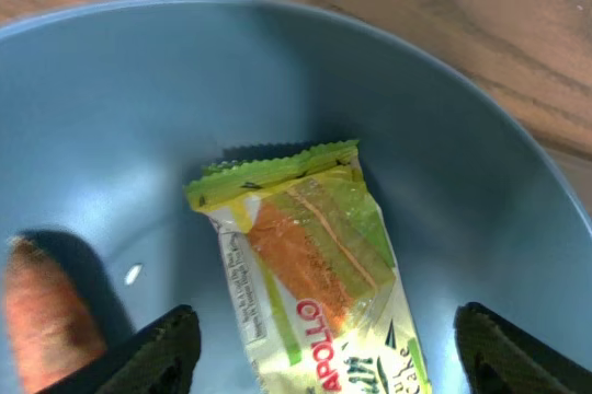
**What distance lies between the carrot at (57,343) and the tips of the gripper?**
That's about 7.7 cm.

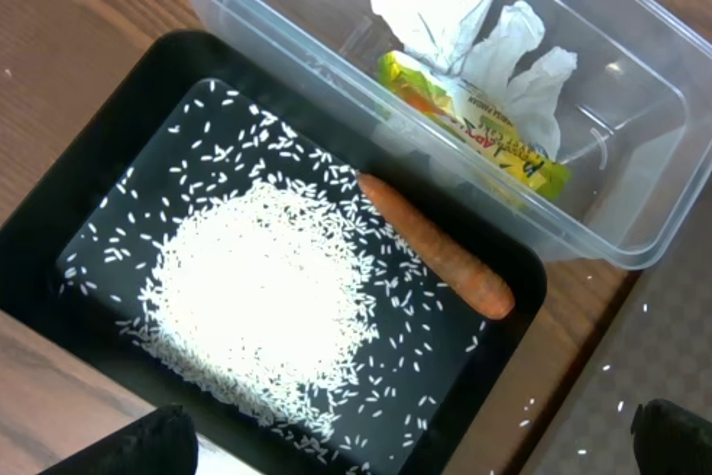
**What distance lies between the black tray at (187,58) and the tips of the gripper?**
That's about 28.3 cm.

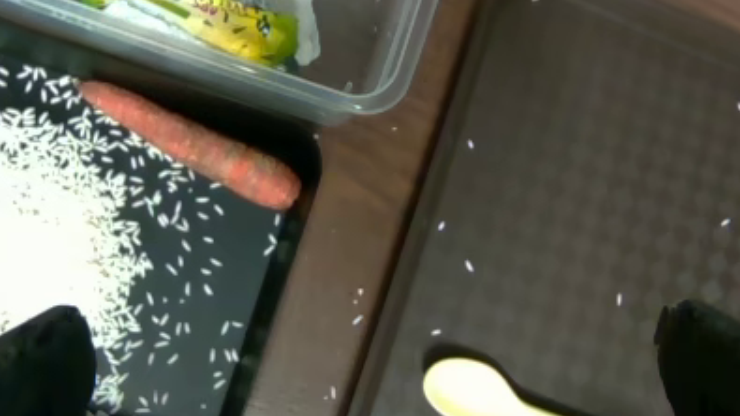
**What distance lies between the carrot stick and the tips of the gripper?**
That's about 23.3 cm.

